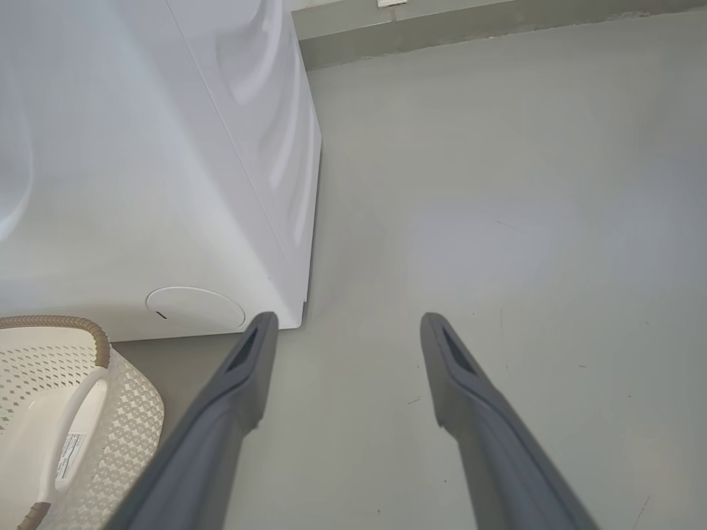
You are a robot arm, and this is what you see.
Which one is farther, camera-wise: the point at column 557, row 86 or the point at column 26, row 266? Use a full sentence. Comparing the point at column 26, row 266 and the point at column 557, row 86, the more distant object is the point at column 557, row 86.
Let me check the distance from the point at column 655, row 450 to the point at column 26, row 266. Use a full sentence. Measured point to point, the point at column 655, row 450 and the point at column 26, row 266 are 60.6cm apart.
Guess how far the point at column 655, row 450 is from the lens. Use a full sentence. The distance between the lens and the point at column 655, row 450 is 31.7cm.
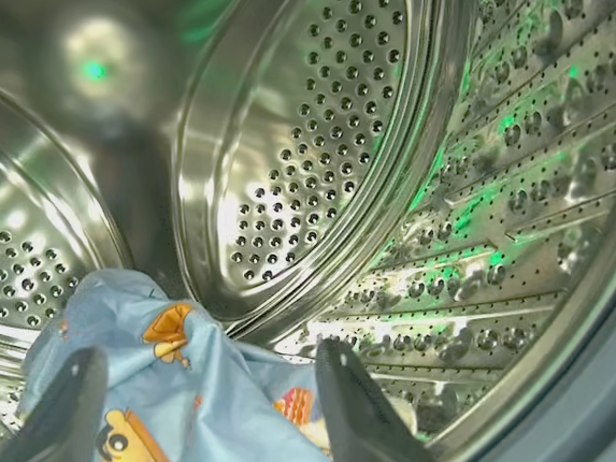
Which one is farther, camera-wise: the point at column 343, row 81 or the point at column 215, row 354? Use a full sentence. Comparing the point at column 215, row 354 and the point at column 343, row 81, the more distant object is the point at column 343, row 81.
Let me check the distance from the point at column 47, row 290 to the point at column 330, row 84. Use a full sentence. Measured point to point, the point at column 47, row 290 and the point at column 330, row 84 are 28.7cm apart.
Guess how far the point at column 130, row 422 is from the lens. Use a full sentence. The distance between the lens and the point at column 130, row 422 is 21.6cm.
